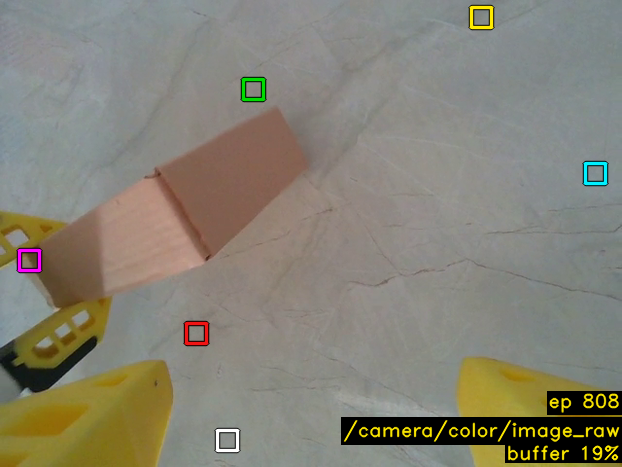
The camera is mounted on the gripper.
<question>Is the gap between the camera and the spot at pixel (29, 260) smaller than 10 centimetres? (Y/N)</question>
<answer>N.</answer>
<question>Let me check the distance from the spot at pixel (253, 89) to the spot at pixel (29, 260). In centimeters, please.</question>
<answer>Just about 17.6 centimetres.</answer>
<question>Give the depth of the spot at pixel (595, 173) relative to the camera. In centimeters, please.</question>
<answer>The spot at pixel (595, 173) sits about 15.8 centimetres away.</answer>
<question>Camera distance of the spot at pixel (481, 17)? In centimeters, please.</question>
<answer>Looks like 18.1 centimetres.</answer>
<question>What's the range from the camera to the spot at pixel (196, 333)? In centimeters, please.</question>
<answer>Looks like 30.9 centimetres.</answer>
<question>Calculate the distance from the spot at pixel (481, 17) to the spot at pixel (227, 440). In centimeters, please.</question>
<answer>Best guess: 31.9 centimetres.</answer>
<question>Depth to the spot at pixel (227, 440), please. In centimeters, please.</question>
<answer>Roughly 29.1 centimetres from the viewpoint.</answer>
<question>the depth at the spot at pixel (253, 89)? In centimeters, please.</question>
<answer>26.7 centimetres from the camera.</answer>
